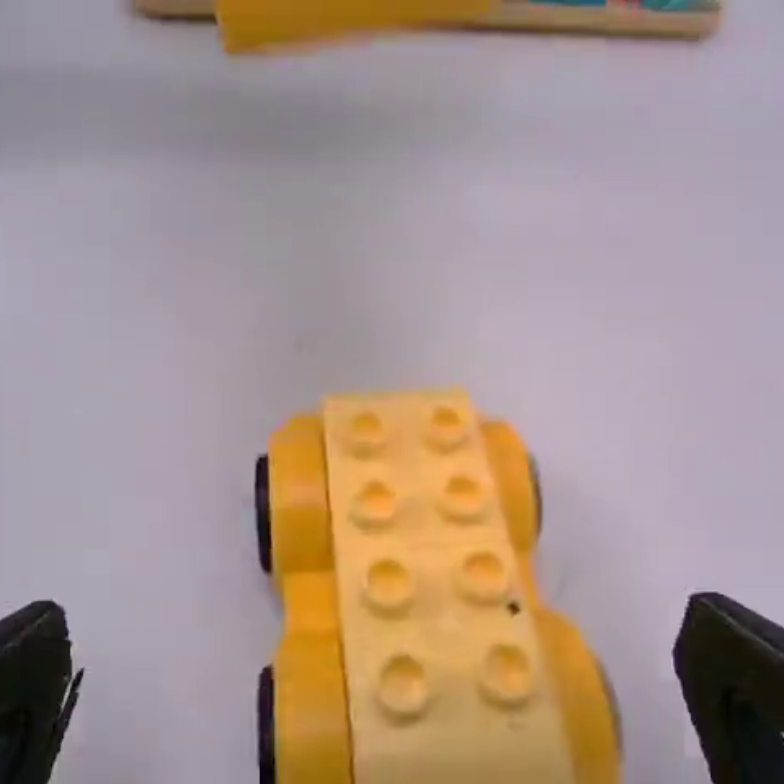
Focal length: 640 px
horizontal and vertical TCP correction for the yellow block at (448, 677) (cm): right by 1, then down by 1
